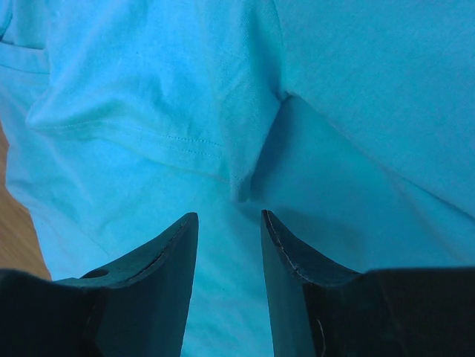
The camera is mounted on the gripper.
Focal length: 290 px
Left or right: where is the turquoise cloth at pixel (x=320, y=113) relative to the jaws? Right.
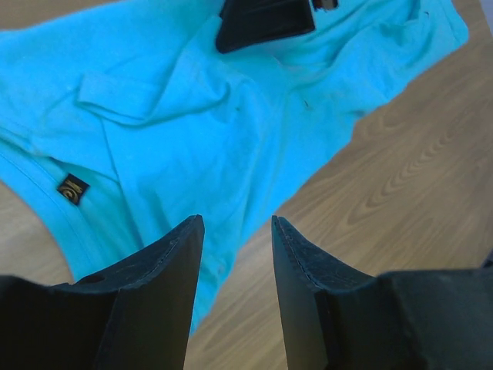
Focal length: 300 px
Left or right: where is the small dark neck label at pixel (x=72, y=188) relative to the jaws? Left.
